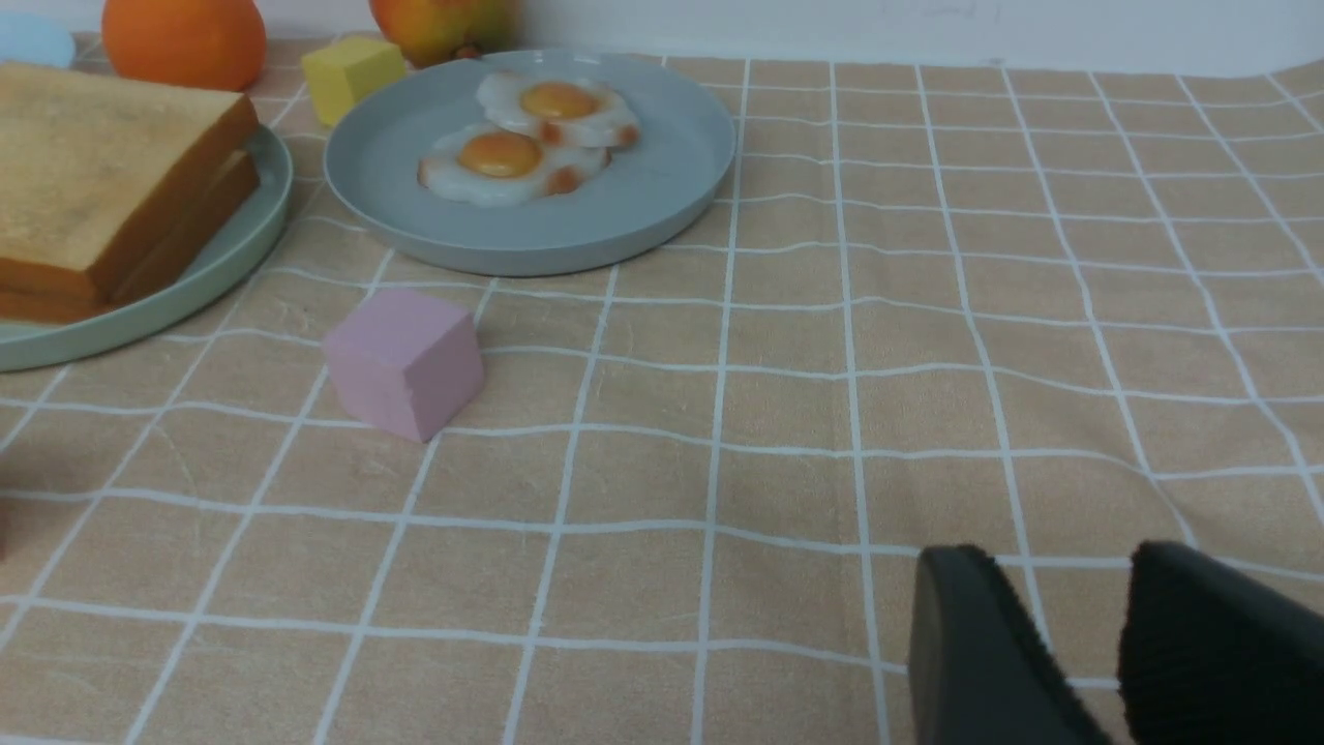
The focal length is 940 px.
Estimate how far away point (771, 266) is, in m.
0.394
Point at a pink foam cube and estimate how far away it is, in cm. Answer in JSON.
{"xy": [404, 362], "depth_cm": 29.6}
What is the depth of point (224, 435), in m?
0.321
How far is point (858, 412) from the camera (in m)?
0.329
